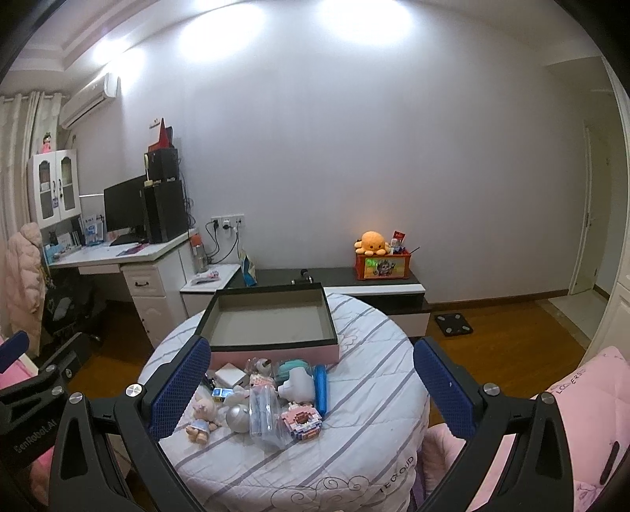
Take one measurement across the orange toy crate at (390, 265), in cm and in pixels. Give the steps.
True size ≈ 33.4 cm
Edge pixels: (355, 265), (409, 263)
Apparent size = sqrt((409 - 355)^2 + (265 - 263)^2) = 54 px
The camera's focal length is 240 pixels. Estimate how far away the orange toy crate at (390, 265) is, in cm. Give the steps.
Distance from the camera = focal length * true size / apparent size = 240 * 33.4 / 54 = 148.4 cm
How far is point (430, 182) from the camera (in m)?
1.40
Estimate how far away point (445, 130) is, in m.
1.26
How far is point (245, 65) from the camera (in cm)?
114.7
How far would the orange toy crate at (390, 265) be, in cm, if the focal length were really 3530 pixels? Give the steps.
Distance from the camera = focal length * true size / apparent size = 3530 * 33.4 / 54 = 2183.4 cm
